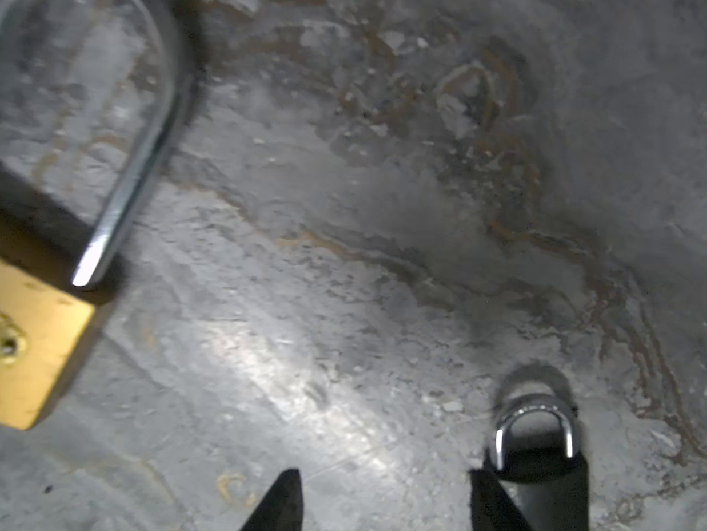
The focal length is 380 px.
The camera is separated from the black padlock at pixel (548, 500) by 11.1 cm.
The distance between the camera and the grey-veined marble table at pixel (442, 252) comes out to 11.0 cm.
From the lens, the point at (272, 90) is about 10.4 cm away.
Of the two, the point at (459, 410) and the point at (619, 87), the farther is the point at (459, 410).
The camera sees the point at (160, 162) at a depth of 10.9 cm.
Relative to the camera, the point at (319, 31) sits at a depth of 10.0 cm.
